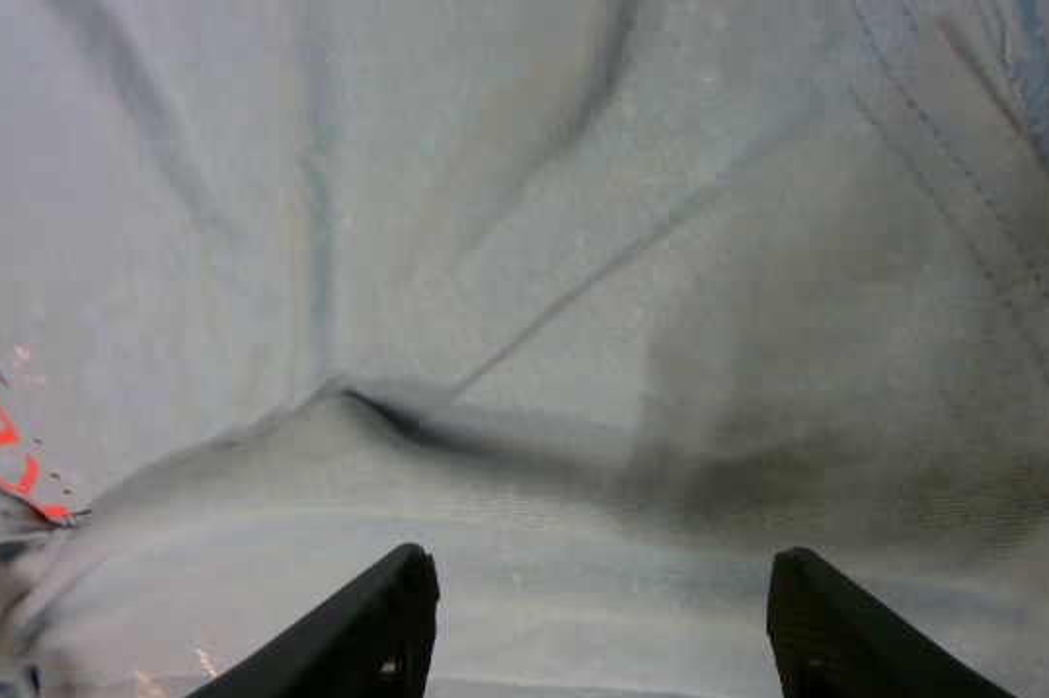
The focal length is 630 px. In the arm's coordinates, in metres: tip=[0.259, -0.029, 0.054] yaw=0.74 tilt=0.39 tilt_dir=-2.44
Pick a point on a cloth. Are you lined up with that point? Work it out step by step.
Cloth: at (613, 295)
Spot straight below the gripper: (707, 394)
Gap right in the picture ≈ -0.024 m
Gap up in the picture ≈ 0.021 m
Picture right, in the arm's axes = (cos(yaw), sin(yaw)) = (cos(0.74), sin(0.74)) = (0.738, 0.674)
Picture up, in the arm's axes = (-sin(yaw), cos(yaw)) = (-0.674, 0.738)
Move = gap right * picture right + gap up * picture up = -0.024 * (0.738, 0.674) + 0.021 * (-0.674, 0.738) = (-0.032, -0.001) m
Target = tip + move = (0.259, -0.029) + (-0.032, -0.001) = (0.227, -0.030) m
Length of the move = sqrt((-0.032)^2 + (-0.001)^2) = 0.032 m
Lined up (within 0.02 m)? 0.032 >= 0.02, so no
